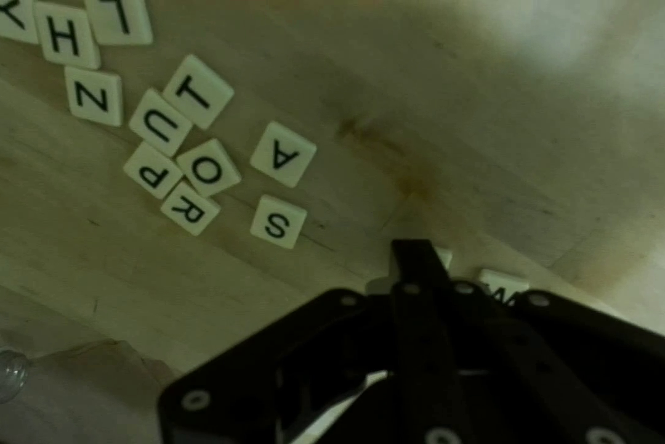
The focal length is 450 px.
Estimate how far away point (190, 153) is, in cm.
16.6
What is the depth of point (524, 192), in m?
0.16
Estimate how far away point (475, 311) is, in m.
0.12
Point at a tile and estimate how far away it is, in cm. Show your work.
Position in the image: (284, 153)
Endpoints: (259, 141), (306, 168)
Apparent span = √((306 - 259)² + (168 - 141)²) = 54 px
True span ≈ 1.9 cm
Depth = focal length × true span / apparent span = 450 × 1.9 / 54 = 15.8 cm
